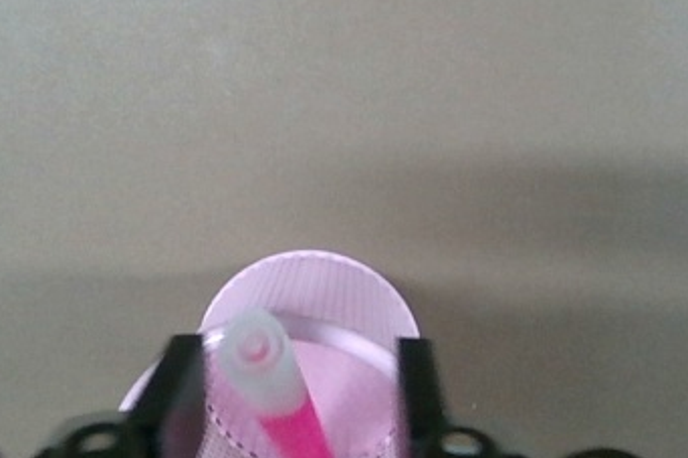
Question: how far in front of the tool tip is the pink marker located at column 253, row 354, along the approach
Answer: 0.020 meters

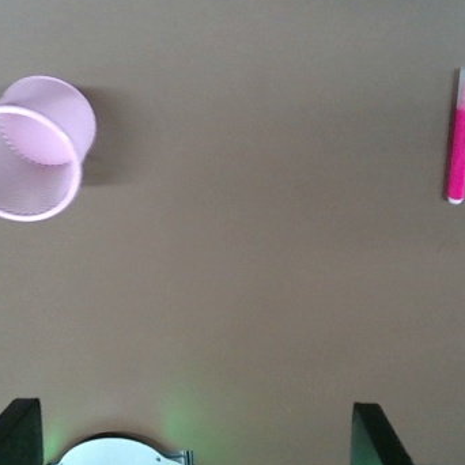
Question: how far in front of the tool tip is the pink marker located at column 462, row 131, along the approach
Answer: 0.333 meters

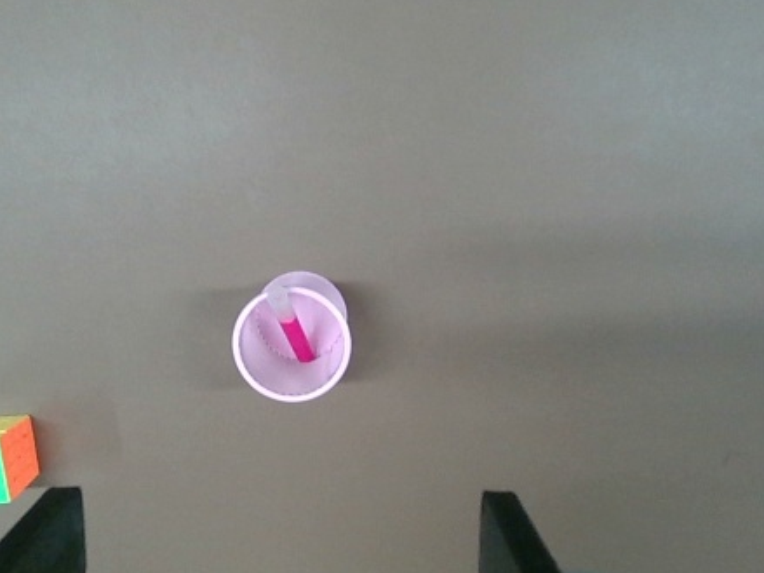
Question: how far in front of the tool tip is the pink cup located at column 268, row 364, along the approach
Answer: 0.402 meters

